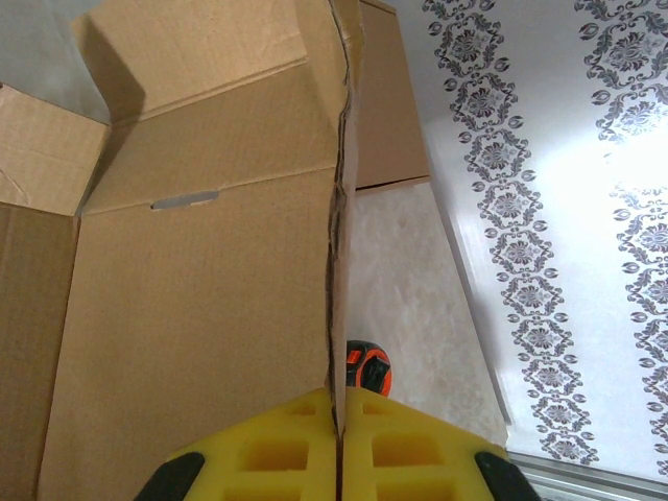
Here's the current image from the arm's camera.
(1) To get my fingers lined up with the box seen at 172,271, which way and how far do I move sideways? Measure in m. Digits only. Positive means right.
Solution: -0.062
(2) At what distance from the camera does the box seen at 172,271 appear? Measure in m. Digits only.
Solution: 0.155
